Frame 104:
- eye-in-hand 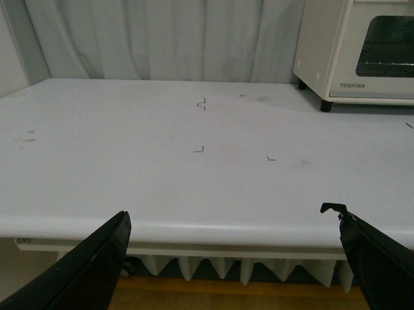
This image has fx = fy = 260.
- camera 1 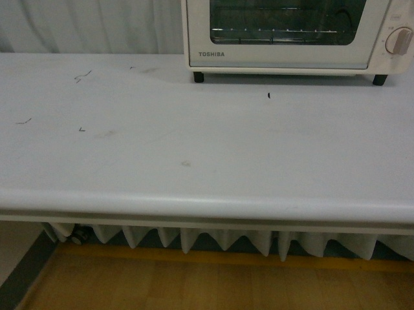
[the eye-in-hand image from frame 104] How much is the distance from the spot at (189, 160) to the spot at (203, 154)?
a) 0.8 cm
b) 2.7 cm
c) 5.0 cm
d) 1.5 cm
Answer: b
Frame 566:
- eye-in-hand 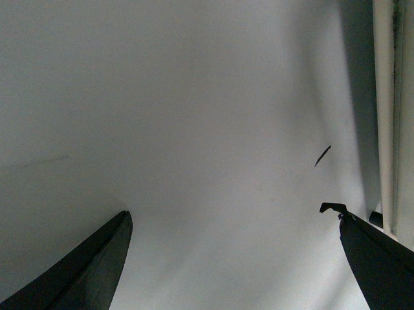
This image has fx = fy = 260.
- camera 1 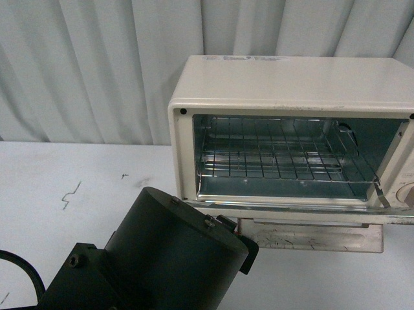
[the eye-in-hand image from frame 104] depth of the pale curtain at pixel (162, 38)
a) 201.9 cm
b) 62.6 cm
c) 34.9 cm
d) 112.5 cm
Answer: b
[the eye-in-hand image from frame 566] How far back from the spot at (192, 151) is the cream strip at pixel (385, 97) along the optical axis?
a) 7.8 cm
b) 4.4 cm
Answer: b
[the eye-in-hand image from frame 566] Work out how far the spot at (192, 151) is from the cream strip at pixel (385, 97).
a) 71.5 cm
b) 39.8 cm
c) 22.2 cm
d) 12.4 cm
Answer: d
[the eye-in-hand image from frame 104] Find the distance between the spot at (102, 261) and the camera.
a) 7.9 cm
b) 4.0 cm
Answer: a
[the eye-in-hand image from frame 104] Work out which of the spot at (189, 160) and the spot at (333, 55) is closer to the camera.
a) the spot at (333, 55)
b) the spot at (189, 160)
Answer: b
